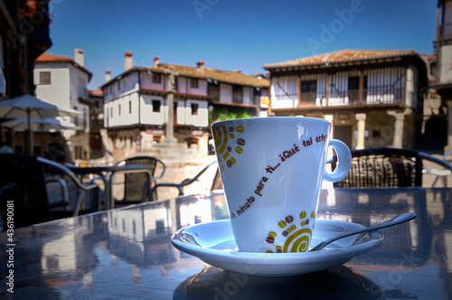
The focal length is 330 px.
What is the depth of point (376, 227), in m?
0.36
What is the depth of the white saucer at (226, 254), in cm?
30.6
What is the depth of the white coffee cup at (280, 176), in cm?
41.5
